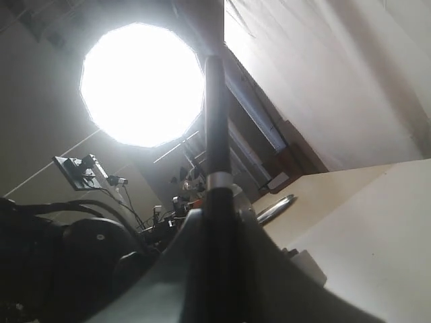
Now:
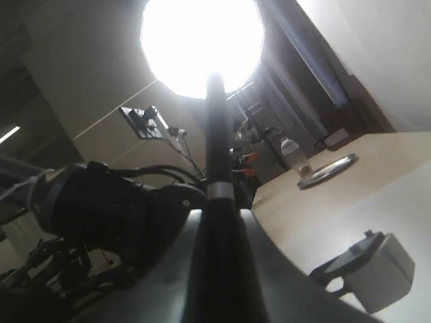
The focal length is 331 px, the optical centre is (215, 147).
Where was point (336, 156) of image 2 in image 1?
[277, 198]
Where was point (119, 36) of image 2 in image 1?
[58, 87]
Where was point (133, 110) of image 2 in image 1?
[68, 159]
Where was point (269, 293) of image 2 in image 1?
on the gripper
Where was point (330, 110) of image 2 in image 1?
[271, 155]
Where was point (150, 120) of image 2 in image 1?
[88, 170]
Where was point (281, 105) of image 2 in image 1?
hidden
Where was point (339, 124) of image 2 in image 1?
[280, 168]
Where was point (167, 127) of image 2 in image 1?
[106, 176]
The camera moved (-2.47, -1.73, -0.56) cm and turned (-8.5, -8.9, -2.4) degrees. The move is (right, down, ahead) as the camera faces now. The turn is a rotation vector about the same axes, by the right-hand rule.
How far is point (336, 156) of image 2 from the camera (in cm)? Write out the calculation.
In image 1: (277, 198)
Lens distortion: small
Corrected for the turn = (277, 198) rotated by (8.5, 8.9, 2.4) degrees = (330, 153)
Parallax in x = 330 - 336 = -6 px, too small to triangulate
Depth ≈ 167.7 cm
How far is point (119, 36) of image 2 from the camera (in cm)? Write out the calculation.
In image 1: (58, 87)
Lens distortion: small
Corrected for the turn = (58, 87) rotated by (8.5, 8.9, 2.4) degrees = (116, 34)
Parallax in x = 116 - 119 = -3 px, too small to triangulate
Depth ≈ 306.4 cm
